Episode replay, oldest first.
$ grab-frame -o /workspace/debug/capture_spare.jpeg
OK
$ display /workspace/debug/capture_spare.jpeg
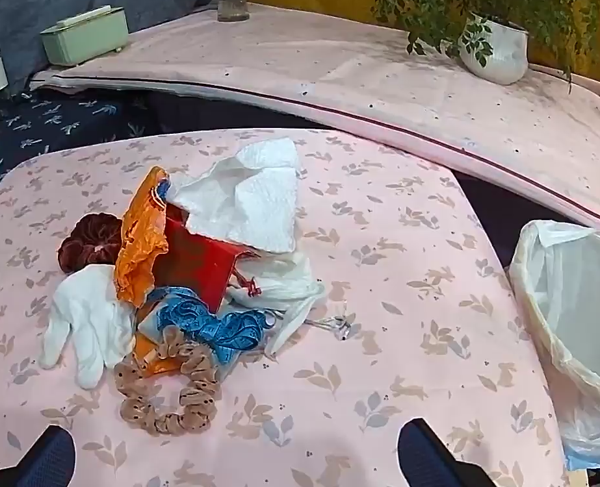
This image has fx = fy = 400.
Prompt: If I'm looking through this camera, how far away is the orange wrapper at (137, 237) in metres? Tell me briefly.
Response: Depth: 0.265 metres.

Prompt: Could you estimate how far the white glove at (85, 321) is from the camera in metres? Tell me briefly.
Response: The camera is 0.288 metres from the white glove at (85, 321).

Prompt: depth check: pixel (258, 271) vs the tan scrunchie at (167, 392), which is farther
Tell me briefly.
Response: Pixel (258, 271) is further away.

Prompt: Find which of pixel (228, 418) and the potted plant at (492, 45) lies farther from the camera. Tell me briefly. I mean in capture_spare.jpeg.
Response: the potted plant at (492, 45)

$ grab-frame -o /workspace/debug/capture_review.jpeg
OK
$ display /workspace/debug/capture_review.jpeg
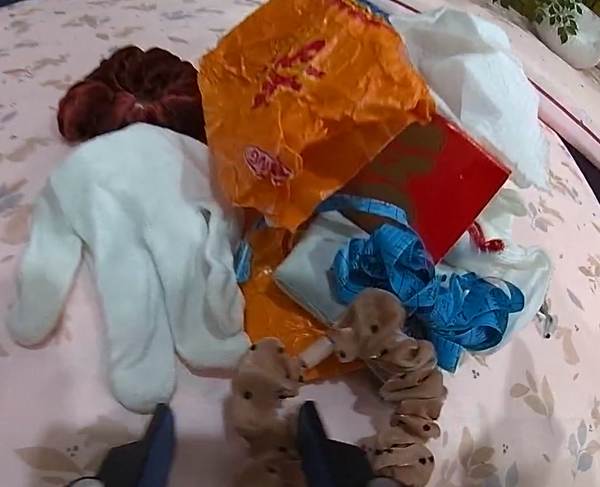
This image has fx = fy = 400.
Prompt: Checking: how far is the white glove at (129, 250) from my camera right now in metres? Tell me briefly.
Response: Somewhere near 0.132 metres.

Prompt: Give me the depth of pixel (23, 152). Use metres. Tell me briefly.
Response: About 0.172 metres from the camera.

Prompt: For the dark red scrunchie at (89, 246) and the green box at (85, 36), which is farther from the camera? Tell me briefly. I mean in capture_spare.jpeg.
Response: Looks like the green box.

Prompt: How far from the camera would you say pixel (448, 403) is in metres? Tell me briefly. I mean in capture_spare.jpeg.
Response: 0.269 metres from the camera.

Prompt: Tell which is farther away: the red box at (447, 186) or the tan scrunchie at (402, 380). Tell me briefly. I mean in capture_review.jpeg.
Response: Probably the red box.

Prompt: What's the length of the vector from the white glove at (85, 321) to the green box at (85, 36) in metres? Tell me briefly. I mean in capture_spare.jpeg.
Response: It comes to 0.793 metres.

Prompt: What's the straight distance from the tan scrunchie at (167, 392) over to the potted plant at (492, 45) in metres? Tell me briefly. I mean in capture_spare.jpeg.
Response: Just about 0.845 metres.

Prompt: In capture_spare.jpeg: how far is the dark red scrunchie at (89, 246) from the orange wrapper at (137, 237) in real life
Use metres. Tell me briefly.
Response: ~0.118 metres

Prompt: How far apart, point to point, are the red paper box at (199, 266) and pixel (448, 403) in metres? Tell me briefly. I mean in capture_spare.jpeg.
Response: My estimate is 0.213 metres.

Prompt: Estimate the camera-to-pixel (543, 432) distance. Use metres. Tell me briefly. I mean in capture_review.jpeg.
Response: The camera is 0.151 metres from pixel (543, 432).

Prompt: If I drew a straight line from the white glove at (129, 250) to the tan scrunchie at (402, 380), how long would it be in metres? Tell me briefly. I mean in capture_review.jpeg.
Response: Approximately 0.103 metres.

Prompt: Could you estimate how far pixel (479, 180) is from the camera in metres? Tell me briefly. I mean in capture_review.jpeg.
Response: About 0.137 metres from the camera.

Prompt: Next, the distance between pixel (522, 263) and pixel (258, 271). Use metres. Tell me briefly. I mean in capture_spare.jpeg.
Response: They're about 0.263 metres apart.

